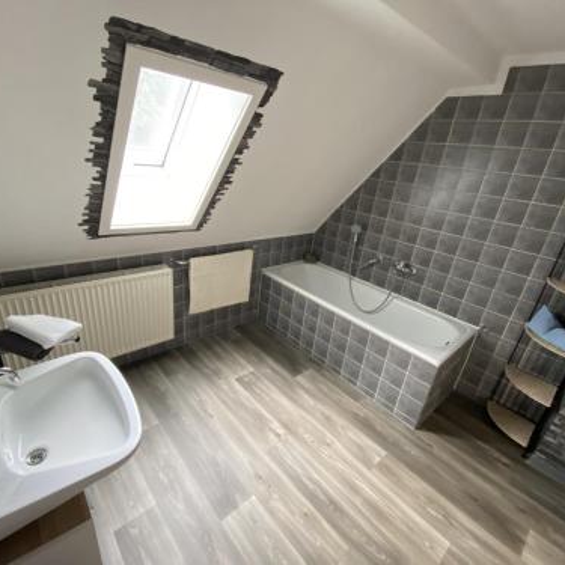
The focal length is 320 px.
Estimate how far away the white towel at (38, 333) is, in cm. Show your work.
Edges: (4, 323), (80, 336)
Actual span ~ 22.6 cm
Span in the image = sqrt((80 - 4)**2 + (336 - 323)**2) = 77 px
Distance from the camera = focal length * actual span / span in the image = 320 * 22.6 / 77 = 93.9 cm
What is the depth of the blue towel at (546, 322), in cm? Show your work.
Edges: (532, 332), (554, 313)
Actual span ~ 16.7 cm
Span in the image = sqrt((554 - 532)**2 + (332 - 313)**2) = 29 px
Distance from the camera = focal length * actual span / span in the image = 320 * 16.7 / 29 = 184.3 cm
